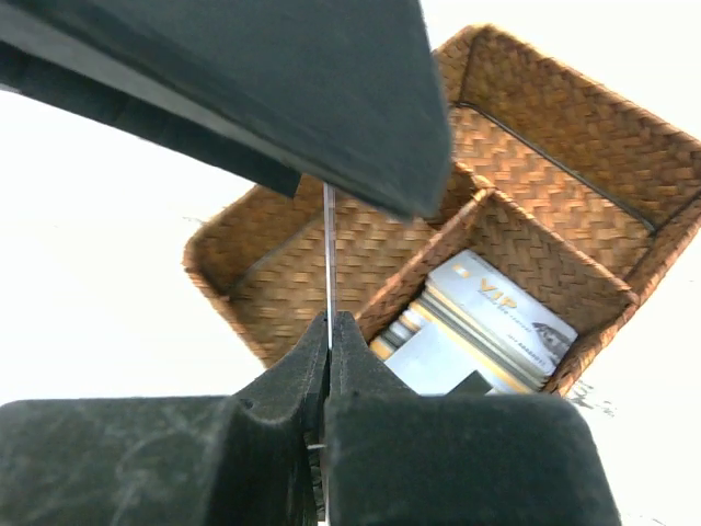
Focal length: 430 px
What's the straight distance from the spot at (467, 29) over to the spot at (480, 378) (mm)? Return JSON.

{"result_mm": 232}

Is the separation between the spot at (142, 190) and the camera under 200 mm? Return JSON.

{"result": false}

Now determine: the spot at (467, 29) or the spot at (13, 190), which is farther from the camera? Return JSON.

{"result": "spot at (13, 190)"}

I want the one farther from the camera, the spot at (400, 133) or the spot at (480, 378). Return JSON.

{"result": "spot at (480, 378)"}

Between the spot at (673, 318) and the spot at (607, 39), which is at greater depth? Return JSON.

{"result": "spot at (607, 39)"}

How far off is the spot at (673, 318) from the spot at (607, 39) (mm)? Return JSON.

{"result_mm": 266}

